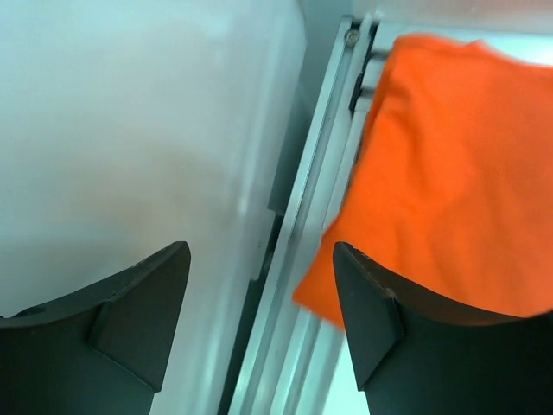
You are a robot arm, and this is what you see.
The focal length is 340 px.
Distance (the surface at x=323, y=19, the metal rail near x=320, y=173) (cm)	12
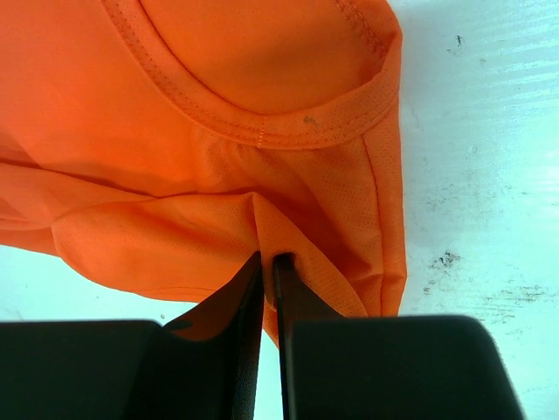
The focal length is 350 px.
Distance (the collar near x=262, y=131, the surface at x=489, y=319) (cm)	12
